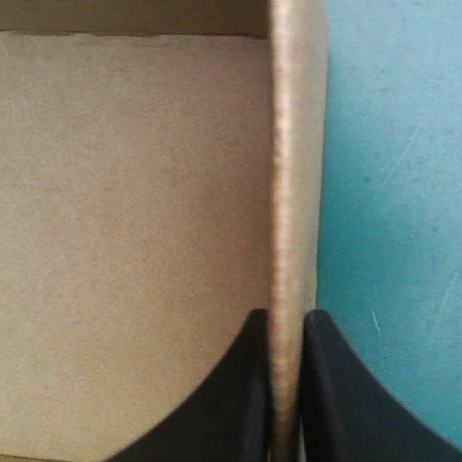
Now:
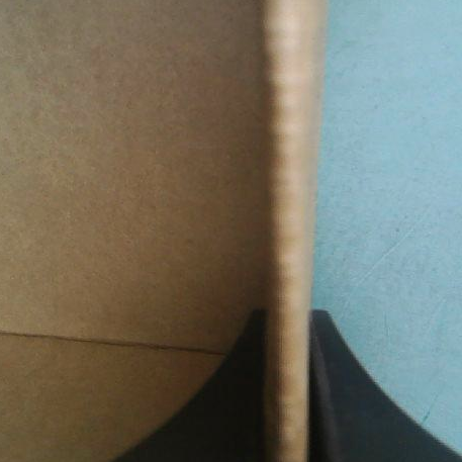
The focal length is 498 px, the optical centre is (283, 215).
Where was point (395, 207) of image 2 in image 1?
[356, 141]
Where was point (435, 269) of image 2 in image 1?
[433, 228]
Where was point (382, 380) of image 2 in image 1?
hidden
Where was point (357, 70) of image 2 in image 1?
out of view
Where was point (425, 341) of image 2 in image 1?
[430, 337]
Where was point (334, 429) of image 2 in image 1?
on the gripper
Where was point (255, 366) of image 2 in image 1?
on the gripper
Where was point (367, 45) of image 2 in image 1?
out of view
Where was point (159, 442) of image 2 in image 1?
on the gripper
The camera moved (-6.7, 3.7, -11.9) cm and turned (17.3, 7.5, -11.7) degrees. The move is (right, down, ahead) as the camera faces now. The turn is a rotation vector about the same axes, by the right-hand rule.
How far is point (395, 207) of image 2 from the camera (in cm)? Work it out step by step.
Same point in image 1: (356, 141)
Lens distortion: small
With the camera's turn undone = (356, 141) rotated by (-17.3, -7.5, 11.7) degrees = (288, 301)
Parallax in x = 288 − 395 = -107 px
Pixels from centre = 288 − 283 = 5 px
Depth = (focal length × move right − pixels from centre × move ahead) ÷ parallax = (498 × (-6.7) − 5 × (-11.9)) ÷ (-107) = (-3336.6 − (-59.5)) ÷ (-107) = -3277.1 ÷ (-107) = 30.6 cm
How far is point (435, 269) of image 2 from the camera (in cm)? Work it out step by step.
Same point in image 1: (433, 228)
Lens distortion: small
With the camera's turn undone = (433, 228) rotated by (-17.3, -7.5, 11.7) degrees = (350, 406)
Parallax in y = 406 − 269 = 137 px
Pixels from centre = 406 − 215 = 191 px
Depth = (focal length × move down − pixels from centre × move ahead) ÷ parallax = (498 × 3.7 − 191 × (-11.9)) ÷ 137 = (1842.6 − (-2272.9)) ÷ 137 = 4115.5 ÷ 137 = 30.0 cm
